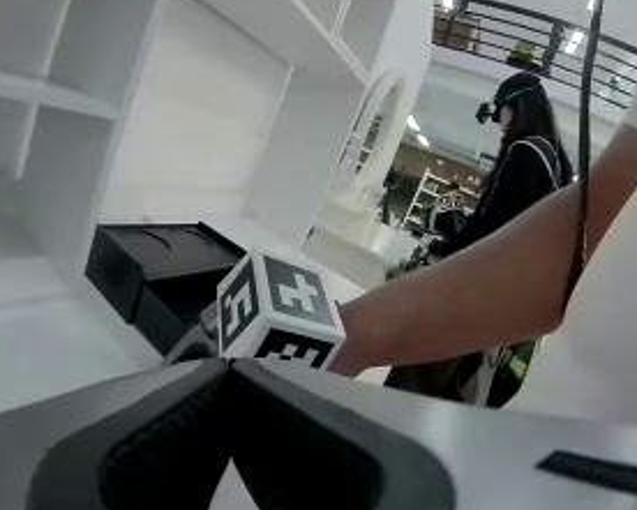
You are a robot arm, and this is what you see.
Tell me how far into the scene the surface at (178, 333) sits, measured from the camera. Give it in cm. Roughly 37.4cm
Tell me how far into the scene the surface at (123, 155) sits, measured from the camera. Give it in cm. Roughly 59.4cm
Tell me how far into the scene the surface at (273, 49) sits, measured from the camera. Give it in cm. Roughly 81.8cm
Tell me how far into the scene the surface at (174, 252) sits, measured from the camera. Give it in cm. Roughly 50.1cm
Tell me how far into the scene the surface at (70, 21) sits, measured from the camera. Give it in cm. Roughly 33.8cm
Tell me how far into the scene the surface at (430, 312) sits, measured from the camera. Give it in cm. Roughly 26.4cm
